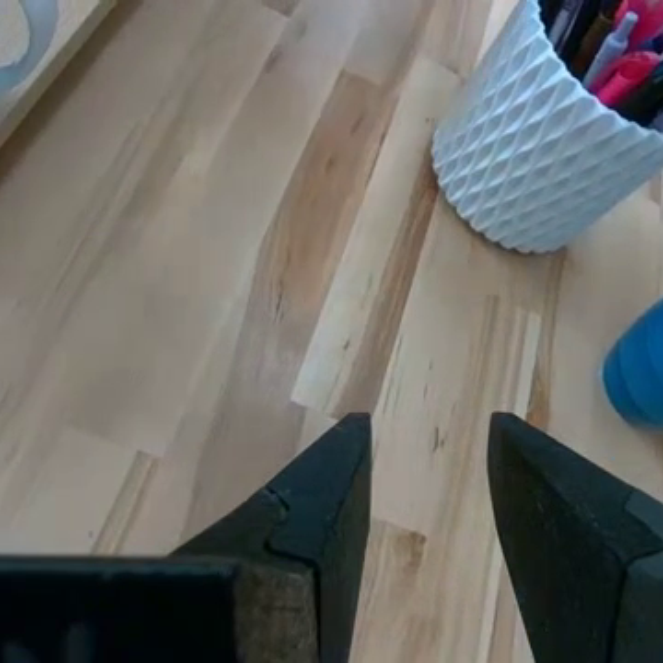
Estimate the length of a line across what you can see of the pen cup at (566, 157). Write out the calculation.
True size: about 11.0 cm
Edges: (466, 89), (625, 198)
Size in pixels = sqrt((625 - 466)^2 + (198 - 89)^2) = 193 px
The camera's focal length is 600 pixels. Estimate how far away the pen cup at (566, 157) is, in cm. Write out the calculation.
Distance = focal length * true size / size in pixels = 600 * 11.0 / 193 = 34.2 cm
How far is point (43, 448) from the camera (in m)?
0.252
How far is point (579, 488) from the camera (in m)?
0.074
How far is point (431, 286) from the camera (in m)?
0.357
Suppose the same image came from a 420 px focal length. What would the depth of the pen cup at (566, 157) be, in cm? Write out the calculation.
Distance = focal length * true size / size in pixels = 420 * 11.0 / 193 = 23.9 cm
